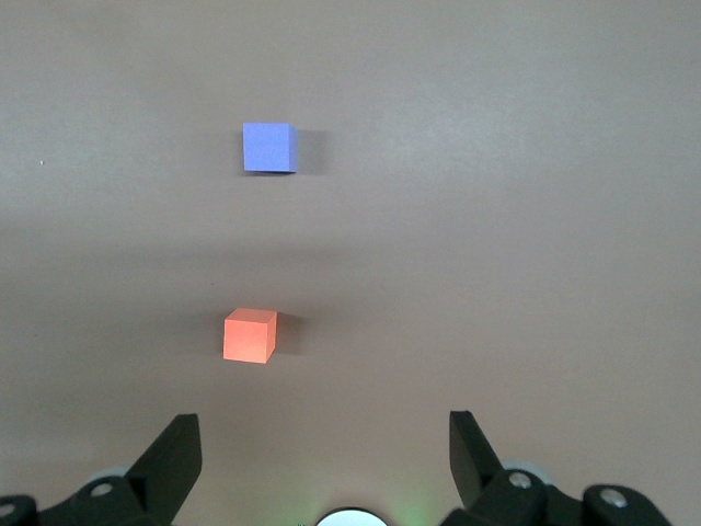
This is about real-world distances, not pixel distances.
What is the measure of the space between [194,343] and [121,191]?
255 millimetres

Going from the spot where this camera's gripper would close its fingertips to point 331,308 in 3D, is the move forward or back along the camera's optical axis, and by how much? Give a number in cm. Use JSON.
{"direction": "forward", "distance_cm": 48.3}

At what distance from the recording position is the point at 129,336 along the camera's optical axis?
66.9cm

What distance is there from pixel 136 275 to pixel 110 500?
616mm

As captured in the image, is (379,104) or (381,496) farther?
(381,496)

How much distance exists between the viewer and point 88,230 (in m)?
0.637

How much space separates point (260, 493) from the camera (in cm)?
71.4

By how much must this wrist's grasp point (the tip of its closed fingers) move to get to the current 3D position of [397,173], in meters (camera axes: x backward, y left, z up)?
(-0.440, -0.073, 0.189)

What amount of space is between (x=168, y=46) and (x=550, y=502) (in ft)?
2.212

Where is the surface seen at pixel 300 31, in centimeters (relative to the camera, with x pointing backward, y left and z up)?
(-57.2, 7.1, 31.8)

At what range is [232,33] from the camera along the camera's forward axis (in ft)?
1.891

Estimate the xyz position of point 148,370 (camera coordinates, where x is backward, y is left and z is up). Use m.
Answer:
(-0.678, 0.330, -0.171)

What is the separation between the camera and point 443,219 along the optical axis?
613 mm

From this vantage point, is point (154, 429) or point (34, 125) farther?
point (154, 429)

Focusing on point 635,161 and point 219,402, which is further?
point 219,402

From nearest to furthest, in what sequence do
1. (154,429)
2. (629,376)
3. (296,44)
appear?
(296,44), (629,376), (154,429)

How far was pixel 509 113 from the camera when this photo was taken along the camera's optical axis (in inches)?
22.90

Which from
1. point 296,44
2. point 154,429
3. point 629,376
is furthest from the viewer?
point 154,429

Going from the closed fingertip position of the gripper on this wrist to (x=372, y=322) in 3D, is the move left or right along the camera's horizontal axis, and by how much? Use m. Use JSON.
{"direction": "right", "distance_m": 0.041}

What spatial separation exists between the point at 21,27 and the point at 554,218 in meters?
0.795

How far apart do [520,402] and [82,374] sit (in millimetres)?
705

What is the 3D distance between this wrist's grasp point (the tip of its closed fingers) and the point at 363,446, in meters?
0.576

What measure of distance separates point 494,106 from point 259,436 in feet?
2.033

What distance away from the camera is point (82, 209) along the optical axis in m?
0.631

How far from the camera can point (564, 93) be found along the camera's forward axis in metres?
0.573

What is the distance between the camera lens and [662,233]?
0.602 m

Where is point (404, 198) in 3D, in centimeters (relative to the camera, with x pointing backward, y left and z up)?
(-61.0, -7.4, 9.5)
